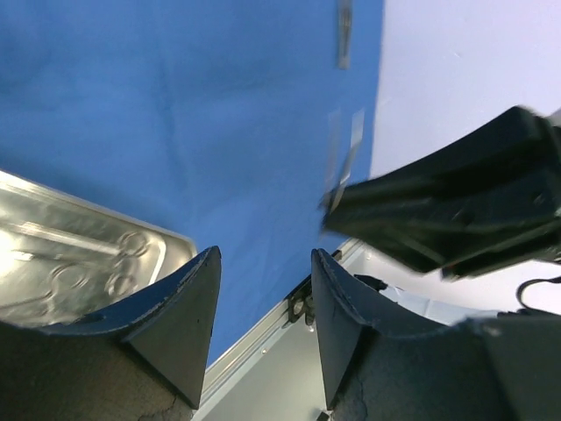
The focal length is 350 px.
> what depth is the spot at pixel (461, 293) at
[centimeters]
82.5
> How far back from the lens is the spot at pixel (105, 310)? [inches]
3.1
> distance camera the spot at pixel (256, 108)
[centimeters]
43.4
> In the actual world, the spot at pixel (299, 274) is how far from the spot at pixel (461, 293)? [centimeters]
45.2
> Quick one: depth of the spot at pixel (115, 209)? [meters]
0.310
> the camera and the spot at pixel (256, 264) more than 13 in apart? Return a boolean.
true
